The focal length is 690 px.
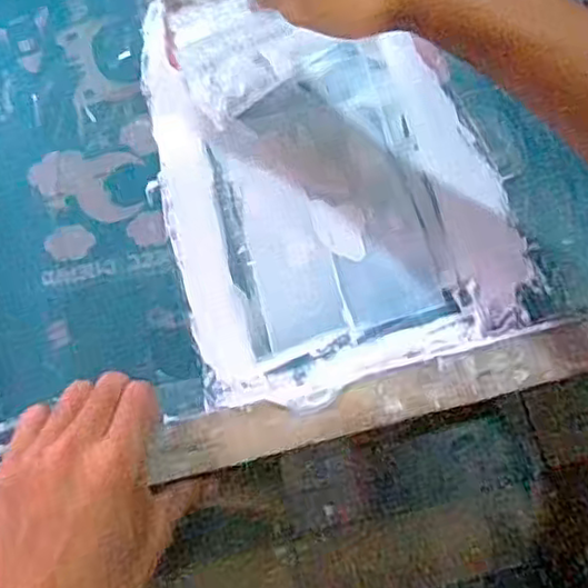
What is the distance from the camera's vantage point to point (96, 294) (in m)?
0.450

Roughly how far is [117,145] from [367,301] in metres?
0.203

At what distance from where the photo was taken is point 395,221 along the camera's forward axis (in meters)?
0.458

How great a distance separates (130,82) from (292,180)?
14.3cm

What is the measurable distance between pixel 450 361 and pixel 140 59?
300 millimetres

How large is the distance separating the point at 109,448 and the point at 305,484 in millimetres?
205

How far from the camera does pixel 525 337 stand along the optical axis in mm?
403

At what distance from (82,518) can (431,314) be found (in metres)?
0.227

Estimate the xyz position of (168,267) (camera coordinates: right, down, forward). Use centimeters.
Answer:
(-8.2, -2.1, 45.3)

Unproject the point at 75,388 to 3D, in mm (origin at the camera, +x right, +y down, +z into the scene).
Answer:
(-115, 45, 379)

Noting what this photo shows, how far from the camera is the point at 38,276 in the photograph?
0.451 m

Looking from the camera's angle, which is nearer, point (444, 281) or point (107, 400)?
point (107, 400)

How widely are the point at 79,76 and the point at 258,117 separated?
138 millimetres

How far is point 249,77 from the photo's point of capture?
0.469m

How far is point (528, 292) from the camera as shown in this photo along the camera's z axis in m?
0.445

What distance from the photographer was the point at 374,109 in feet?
1.564

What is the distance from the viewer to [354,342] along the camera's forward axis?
0.442m

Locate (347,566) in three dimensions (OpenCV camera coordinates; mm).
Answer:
(33, 169, 509)

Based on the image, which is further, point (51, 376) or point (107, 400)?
point (51, 376)

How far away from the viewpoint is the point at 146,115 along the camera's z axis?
1.565 ft
